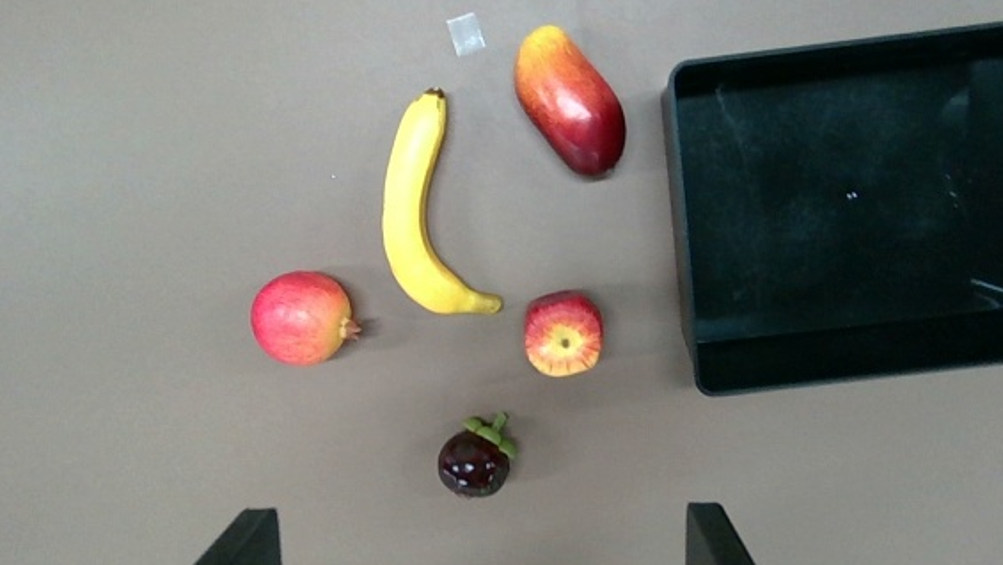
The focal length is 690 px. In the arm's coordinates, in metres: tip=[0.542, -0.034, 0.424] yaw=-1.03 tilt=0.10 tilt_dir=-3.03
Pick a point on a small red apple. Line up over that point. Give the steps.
Small red apple: pixel (563, 334)
Where the gripper would land: (540, 242)
Error right in the image ≈ 0.018 m
Error up in the image ≈ -0.063 m
Image right, in the arm's axes = (cos(yaw), sin(yaw)) = (cos(-1.03), sin(-1.03)) = (0.515, -0.857)
Image up, in the arm's axes = (-sin(yaw), cos(yaw)) = (0.857, 0.515)
Move = error right × image right + error up × image up = 0.018 × (0.515, -0.857) + (-0.063) × (0.857, 0.515) = (-0.045, -0.048) m
Goal = tip + move = (0.542, -0.034) + (-0.045, -0.048) = (0.497, -0.082) m
Length of the move = √((-0.045)² + (-0.048)²) = 0.066 m
Lined up already (within 0.02 m)? 0.066 ≥ 0.02, so no
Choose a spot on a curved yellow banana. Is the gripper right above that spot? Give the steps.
Curved yellow banana: pixel (418, 203)
Where the gripper would land: (540, 242)
Error right in the image ≈ -0.098 m
Error up in the image ≈ 0.038 m
Image right, in the arm's axes = (cos(yaw), sin(yaw)) = (cos(-1.03), sin(-1.03)) = (0.515, -0.857)
Image up, in the arm's axes = (-sin(yaw), cos(yaw)) = (0.857, 0.515)
Move = error right × image right + error up × image up = -0.098 × (0.515, -0.857) + 0.038 × (0.857, 0.515) = (-0.018, 0.104) m
Goal = tip + move = (0.542, -0.034) + (-0.018, 0.104) = (0.524, 0.070) m
Length of the move = √((-0.018)² + 0.104²) = 0.106 m
Lined up (within 0.02 m)? 0.106 ≥ 0.02, so no
